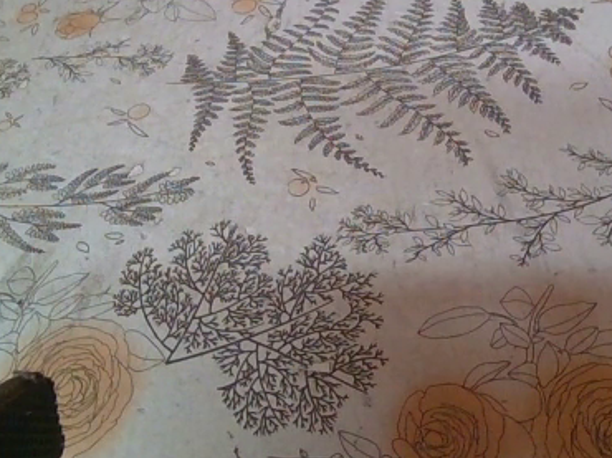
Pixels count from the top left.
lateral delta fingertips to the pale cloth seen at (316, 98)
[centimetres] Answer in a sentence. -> The left/right displacement of the pale cloth seen at (316, 98) relative to the tool tip is 1.5 centimetres left.
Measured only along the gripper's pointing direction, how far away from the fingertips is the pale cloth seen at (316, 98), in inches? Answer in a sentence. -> The axial distance from the jaws to the pale cloth seen at (316, 98) is 6.0 inches.
